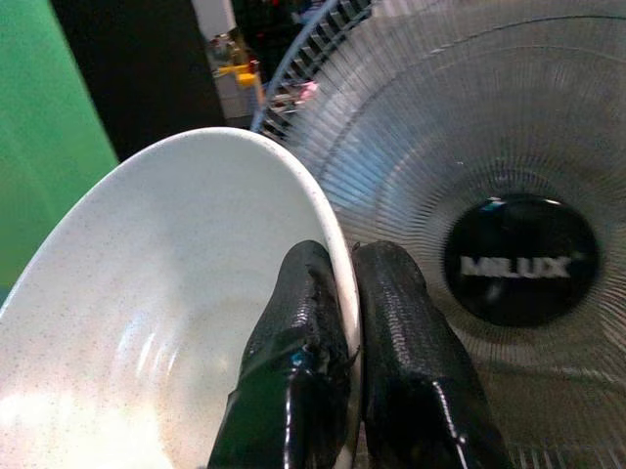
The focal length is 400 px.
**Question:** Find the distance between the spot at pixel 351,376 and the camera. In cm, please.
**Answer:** 6.6

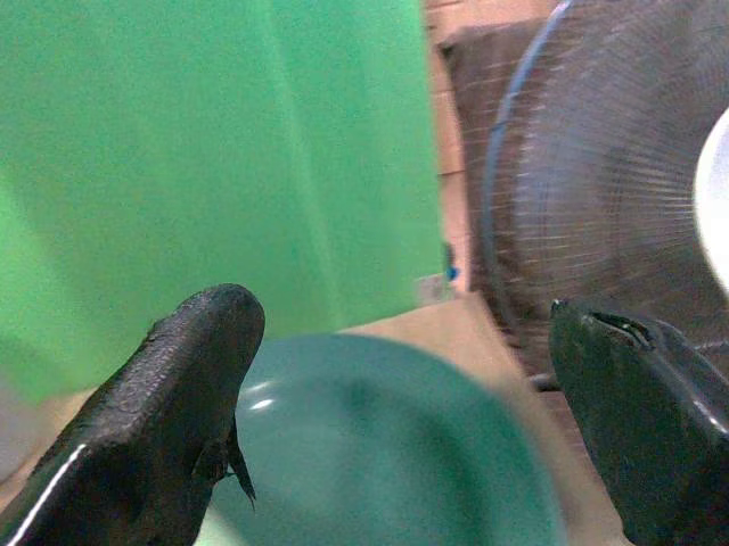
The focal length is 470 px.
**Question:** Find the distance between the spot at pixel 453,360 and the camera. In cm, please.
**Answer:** 30.1

